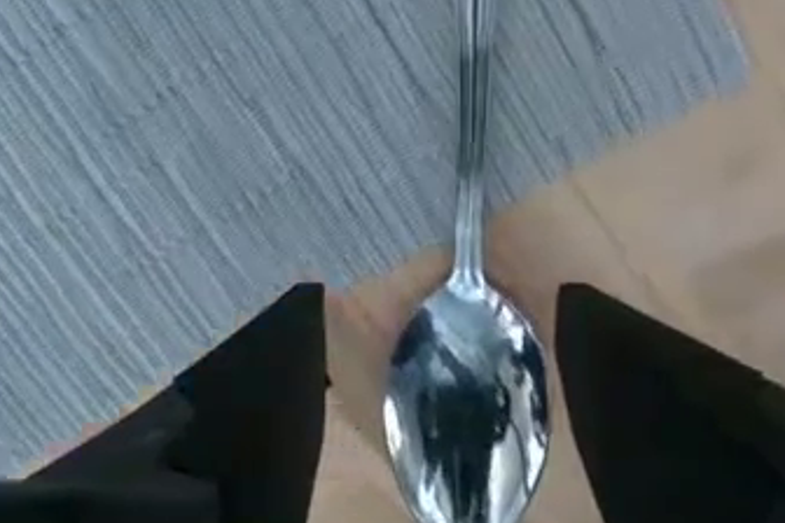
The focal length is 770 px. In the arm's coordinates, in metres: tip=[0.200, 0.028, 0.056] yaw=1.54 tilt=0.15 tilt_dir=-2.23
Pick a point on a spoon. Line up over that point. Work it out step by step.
Spoon: pixel (466, 381)
Going straight down, the gripper lands at: (459, 198)
Offset right in the picture ≈ 0.003 m
Offset up in the picture ≈ -0.035 m
Picture right, in the arm's axes = (cos(yaw), sin(yaw)) = (cos(1.54), sin(1.54)) = (0.031, 1.000)
Picture up, in the arm's axes = (-sin(yaw), cos(yaw)) = (-1.000, 0.031)
Move = offset right · picture right + offset up · picture up = 0.003 · (0.031, 1.000) + (-0.035) · (-1.000, 0.031) = (0.035, 0.002) m
Target = tip + move = (0.200, 0.028) + (0.035, 0.002) = (0.235, 0.030) m
Length of the move = √(0.035² + 0.002²) = 0.035 m
Lined up before moving (within 0.02 m)? 0.035 ≥ 0.02, so no
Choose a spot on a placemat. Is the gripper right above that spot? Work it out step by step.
Placemat: pixel (101, 120)
Going straight down, the gripper lands at: (459, 198)
Offset right in the picture ≈ -0.082 m
Offset up in the picture ≈ 0.017 m
Picture right, in the arm's axes = (cos(yaw), sin(yaw)) = (cos(1.54), sin(1.54)) = (0.031, 1.000)
Picture up, in the arm's axes = (-sin(yaw), cos(yaw)) = (-1.000, 0.031)
Move = offset right · picture right + offset up · picture up = -0.082 · (0.031, 1.000) + 0.017 · (-1.000, 0.031) = (-0.020, -0.081) m
Target = tip + move = (0.200, 0.028) + (-0.020, -0.081) = (0.180, -0.053) m
Length of the move = √((-0.020)² + (-0.081)²) = 0.083 m
Lined up (within 0.02 m)? 0.083 ≥ 0.02, so no
